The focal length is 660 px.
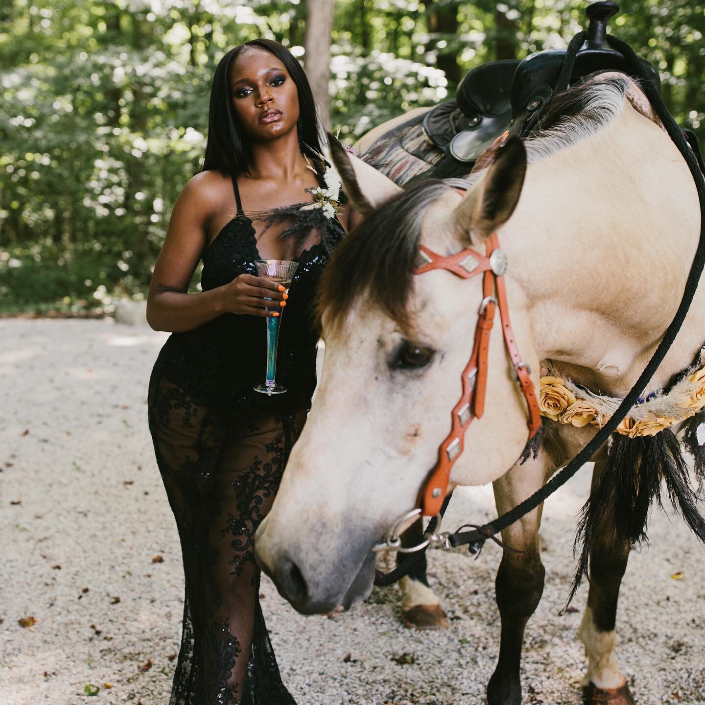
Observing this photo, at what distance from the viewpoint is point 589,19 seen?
218 cm

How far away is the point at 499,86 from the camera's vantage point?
10.1ft

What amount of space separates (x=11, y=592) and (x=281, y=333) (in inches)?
89.4

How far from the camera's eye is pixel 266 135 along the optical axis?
1963 mm

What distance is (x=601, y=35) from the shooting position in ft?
6.89

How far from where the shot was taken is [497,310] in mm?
1303

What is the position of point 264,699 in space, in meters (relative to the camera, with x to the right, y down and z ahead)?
(-0.28, 1.12, 2.11)

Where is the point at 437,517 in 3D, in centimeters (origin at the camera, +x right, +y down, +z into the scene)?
(18, 36, 142)

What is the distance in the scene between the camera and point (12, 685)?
2.50m

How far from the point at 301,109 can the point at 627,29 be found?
6848mm

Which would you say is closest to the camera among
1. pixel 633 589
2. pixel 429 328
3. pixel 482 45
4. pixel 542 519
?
pixel 429 328

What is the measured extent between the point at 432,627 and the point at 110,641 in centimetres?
139

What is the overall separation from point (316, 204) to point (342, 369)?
780 millimetres

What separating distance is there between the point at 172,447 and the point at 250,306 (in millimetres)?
571

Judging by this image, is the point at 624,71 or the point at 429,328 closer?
the point at 429,328

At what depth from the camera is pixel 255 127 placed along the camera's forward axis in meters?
1.96

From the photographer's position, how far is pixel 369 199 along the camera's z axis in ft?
4.87

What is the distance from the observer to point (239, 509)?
6.21 feet

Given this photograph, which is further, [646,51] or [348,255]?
[646,51]

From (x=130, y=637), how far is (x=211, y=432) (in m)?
1.44

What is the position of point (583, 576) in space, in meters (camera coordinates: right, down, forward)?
(1.23, 1.19, 3.48)

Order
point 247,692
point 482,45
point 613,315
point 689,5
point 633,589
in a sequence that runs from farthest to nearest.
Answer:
point 482,45 > point 689,5 > point 633,589 > point 247,692 > point 613,315
